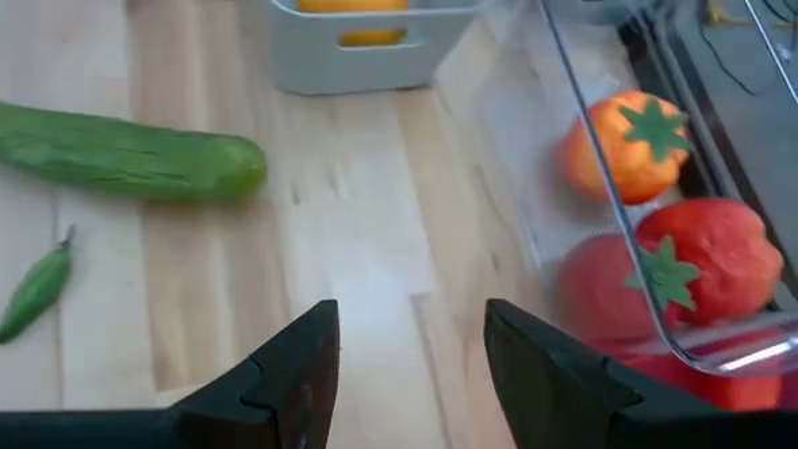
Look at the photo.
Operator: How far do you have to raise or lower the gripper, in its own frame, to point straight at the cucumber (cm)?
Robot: 2 centimeters up
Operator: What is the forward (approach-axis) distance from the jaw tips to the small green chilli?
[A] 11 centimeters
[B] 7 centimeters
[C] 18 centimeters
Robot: [A]
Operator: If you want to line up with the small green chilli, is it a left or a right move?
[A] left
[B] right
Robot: [A]
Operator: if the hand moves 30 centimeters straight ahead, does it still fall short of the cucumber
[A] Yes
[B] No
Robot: [B]
